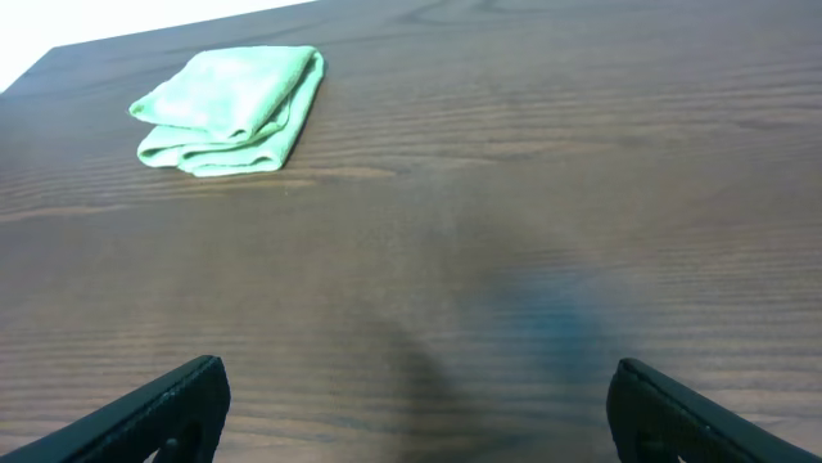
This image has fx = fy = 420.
wrist cam: the cloth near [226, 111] above or below the jaws' center line, how far
Tell me briefly.
Around 0.5 inches up, I think.
Distance the end effector must still advance to come level with the cloth? Tell me briefly.
Looks like 10.8 inches.
Relative to my fingertips, how far to the side is the cloth? Tell me briefly.
Close to 6.0 inches left.
